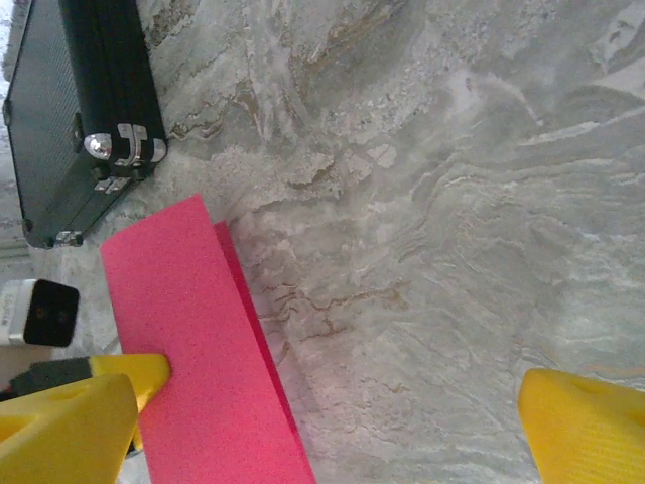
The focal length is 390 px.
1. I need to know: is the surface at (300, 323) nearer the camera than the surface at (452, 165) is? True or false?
false
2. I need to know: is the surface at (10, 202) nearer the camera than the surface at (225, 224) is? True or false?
false
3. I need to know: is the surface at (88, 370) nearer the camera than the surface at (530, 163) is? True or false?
false
